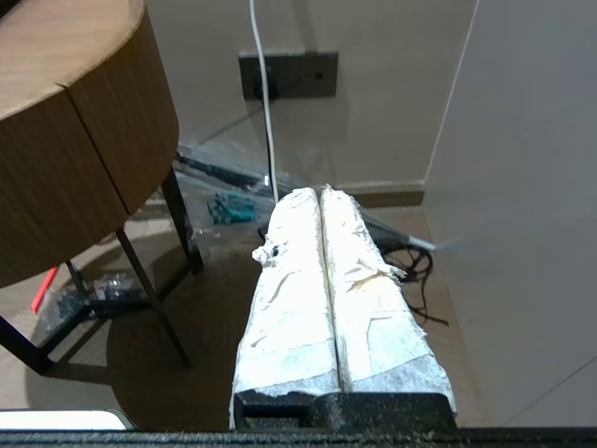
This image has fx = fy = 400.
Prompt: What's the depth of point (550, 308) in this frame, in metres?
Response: ~0.495 metres

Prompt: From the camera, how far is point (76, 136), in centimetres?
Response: ~32.0 centimetres

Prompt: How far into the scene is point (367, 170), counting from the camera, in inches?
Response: ~35.5 inches

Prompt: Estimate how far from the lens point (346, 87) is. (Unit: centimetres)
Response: ~73.6 centimetres

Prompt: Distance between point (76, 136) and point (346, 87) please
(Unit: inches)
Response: ~20.7 inches

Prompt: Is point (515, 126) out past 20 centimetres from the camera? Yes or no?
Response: Yes

